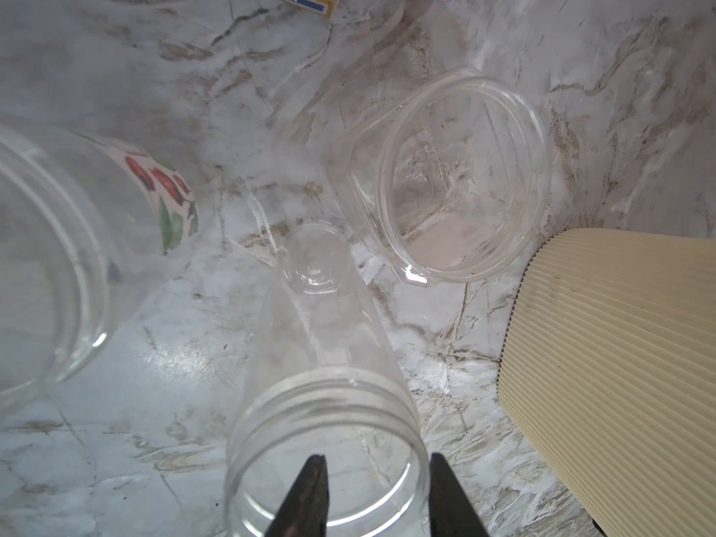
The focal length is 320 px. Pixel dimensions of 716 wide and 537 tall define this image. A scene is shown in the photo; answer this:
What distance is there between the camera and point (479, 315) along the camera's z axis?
0.292 metres

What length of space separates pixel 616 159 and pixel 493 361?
209mm

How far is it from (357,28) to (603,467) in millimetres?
314

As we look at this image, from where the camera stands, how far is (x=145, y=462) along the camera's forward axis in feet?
0.827

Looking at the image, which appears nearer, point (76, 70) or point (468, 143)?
point (76, 70)

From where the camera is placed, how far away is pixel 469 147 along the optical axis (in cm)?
25.2

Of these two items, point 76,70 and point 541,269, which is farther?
point 541,269

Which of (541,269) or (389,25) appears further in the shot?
(541,269)

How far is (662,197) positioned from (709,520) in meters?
0.286

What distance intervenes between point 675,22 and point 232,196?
38.8 cm

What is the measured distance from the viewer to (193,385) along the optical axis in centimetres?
24.7

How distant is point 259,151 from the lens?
220mm

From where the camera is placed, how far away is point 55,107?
19.3 cm

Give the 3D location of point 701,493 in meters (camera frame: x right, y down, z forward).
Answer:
(0.173, 0.106, 0.145)

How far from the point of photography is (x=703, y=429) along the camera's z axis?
0.148 meters

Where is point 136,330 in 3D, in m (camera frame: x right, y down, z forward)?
(-0.148, 0.040, 0.229)

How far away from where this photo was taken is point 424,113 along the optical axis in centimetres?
23.8
